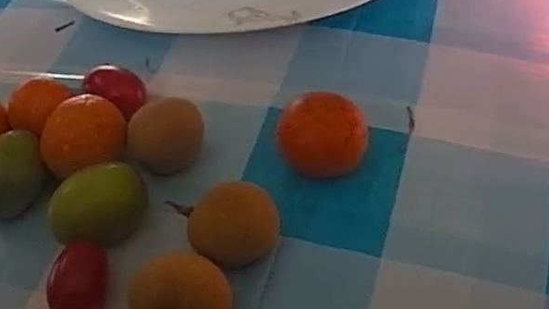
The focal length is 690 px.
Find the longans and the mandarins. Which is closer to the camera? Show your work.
Longans: at (179, 296), depth: about 20.3 cm
Mandarins: at (323, 132), depth: about 23.2 cm
Depths: 20.3 < 23.2
Answer: longans
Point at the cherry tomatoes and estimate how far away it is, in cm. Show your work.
Position in the image: (76, 280)
Edges: (44, 284), (109, 284)
Apparent span = 109 - 44 = 65 px
True span: about 2.2 cm
Depth = focal length * true span / apparent span = 690 * 2.2 / 65 = 23.4 cm
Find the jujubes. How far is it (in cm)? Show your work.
Position in the image: (97, 203)
Edges: (47, 204), (148, 204)
Apparent span = 148 - 47 = 101 px
True span: about 3.6 cm
Depth = focal length * true span / apparent span = 690 * 3.6 / 101 = 24.6 cm
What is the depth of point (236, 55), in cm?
29.5
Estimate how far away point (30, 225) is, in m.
0.260
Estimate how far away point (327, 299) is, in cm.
21.8
